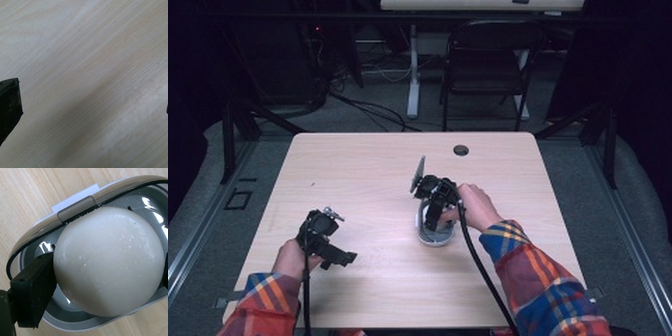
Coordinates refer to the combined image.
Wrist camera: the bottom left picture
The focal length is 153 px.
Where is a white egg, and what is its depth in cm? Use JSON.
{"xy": [108, 248], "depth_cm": 7.4}
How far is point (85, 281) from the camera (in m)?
0.077
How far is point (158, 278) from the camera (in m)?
0.080
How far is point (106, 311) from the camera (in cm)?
7.9
